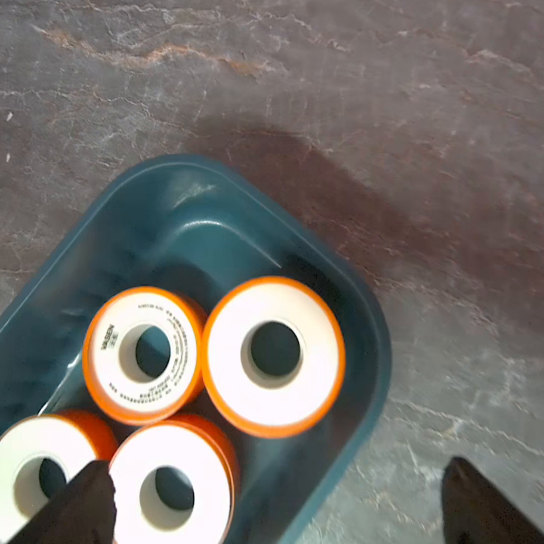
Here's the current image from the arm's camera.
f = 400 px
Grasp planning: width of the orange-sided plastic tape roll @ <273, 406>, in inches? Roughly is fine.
about 3 in
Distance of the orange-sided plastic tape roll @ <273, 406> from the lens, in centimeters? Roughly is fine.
about 19 cm
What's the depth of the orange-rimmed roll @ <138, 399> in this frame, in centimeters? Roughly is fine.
about 22 cm
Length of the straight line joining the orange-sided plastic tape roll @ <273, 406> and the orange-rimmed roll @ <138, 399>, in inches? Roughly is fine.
about 3 in
